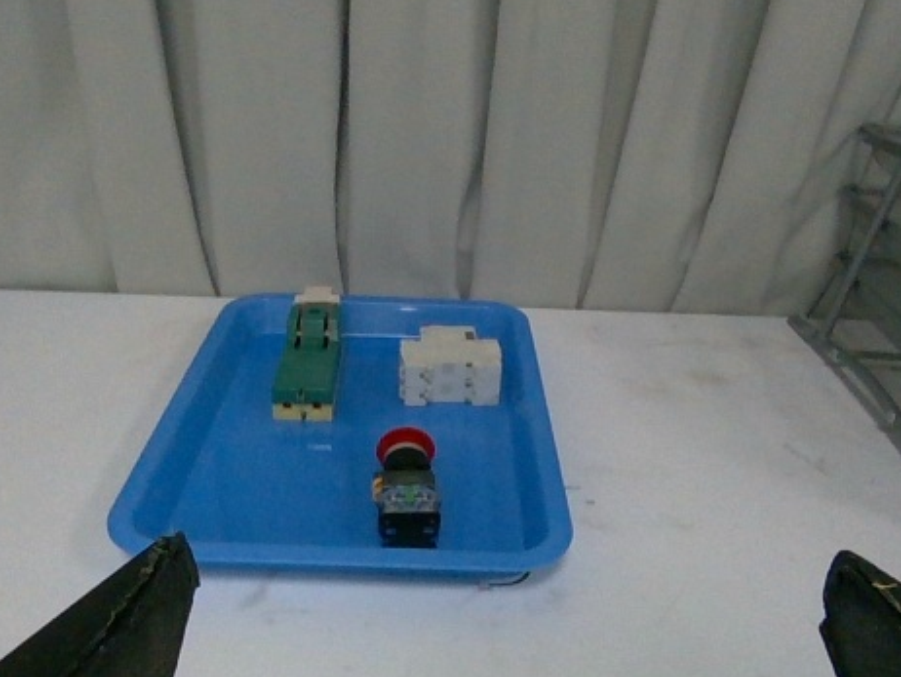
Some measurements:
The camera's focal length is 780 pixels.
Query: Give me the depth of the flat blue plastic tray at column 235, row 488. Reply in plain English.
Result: That's 50.5 centimetres.
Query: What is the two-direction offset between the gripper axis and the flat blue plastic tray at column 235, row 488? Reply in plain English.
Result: It's 13.2 centimetres to the left and 24.4 centimetres down.
